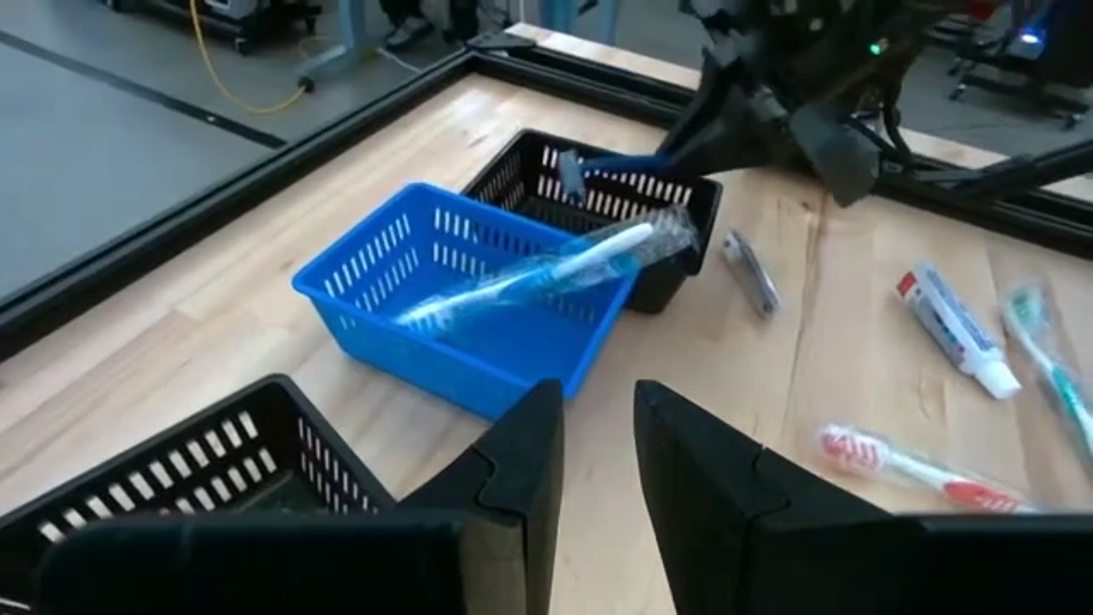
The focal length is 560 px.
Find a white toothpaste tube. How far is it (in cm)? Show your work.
Position in the image: (943, 315)
Opposite edges: (909, 273), (1008, 395)
Size in pixels = √((1008 - 909)² + (395 - 273)²) = 157 px
True size ≈ 9.9 cm
Distance from the camera = focal length · true size / size in pixels = 560 · 9.9 / 157 = 35.3 cm
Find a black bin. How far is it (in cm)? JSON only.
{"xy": [518, 185], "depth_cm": 42.0}
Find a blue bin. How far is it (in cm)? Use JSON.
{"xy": [434, 240], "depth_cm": 35.7}
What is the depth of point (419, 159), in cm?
47.2
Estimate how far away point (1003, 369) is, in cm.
34.3
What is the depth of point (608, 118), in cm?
56.2
